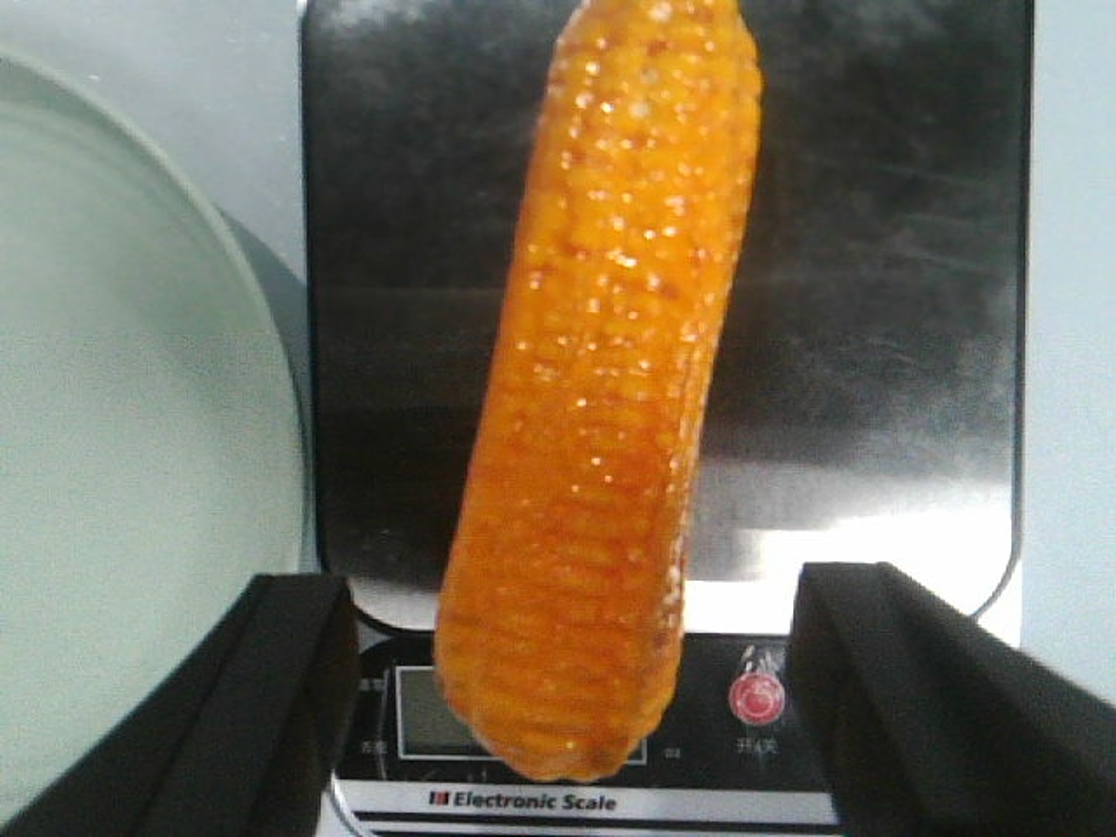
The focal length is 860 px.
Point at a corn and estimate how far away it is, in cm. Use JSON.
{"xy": [560, 605], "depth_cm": 12.9}
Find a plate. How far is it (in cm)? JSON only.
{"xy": [152, 489], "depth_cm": 20.8}
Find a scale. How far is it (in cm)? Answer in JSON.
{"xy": [862, 440], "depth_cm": 16.4}
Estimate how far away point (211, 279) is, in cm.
19.7
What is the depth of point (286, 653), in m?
0.09
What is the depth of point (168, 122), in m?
0.21
